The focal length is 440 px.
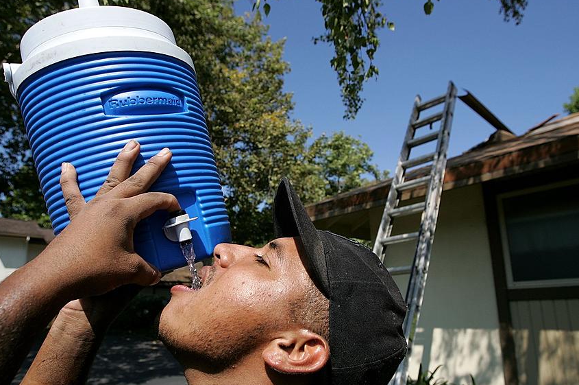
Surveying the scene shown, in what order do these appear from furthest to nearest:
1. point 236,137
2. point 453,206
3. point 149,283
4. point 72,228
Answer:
1. point 236,137
2. point 453,206
3. point 149,283
4. point 72,228

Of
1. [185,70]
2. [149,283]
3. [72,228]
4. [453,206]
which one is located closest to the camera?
[72,228]

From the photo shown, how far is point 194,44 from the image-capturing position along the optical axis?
28.6ft

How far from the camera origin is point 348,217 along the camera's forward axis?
247 inches

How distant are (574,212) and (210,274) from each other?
4069 millimetres

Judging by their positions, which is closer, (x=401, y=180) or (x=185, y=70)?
(x=185, y=70)

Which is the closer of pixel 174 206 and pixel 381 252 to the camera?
pixel 174 206

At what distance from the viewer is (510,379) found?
442 cm

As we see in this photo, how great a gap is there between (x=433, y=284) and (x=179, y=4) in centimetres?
617

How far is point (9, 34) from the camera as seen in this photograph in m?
7.13

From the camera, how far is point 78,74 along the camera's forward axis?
4.80 ft

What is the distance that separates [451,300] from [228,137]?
987 centimetres

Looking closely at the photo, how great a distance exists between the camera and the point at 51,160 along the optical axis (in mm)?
1503

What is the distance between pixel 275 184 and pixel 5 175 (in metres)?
7.04

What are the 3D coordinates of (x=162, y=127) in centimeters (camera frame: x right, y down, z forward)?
(-43, -22, 150)

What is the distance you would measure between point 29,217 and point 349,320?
114ft

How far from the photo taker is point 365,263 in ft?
4.95

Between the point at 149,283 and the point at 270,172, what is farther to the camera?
the point at 270,172

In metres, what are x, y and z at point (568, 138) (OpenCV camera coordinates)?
(2.19, -0.42, 3.40)

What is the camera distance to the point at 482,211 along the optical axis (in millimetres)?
4928

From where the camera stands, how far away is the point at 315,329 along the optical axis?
1.41 metres

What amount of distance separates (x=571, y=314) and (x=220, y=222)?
4029 mm

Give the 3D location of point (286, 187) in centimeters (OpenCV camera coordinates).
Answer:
(-1, -2, 152)
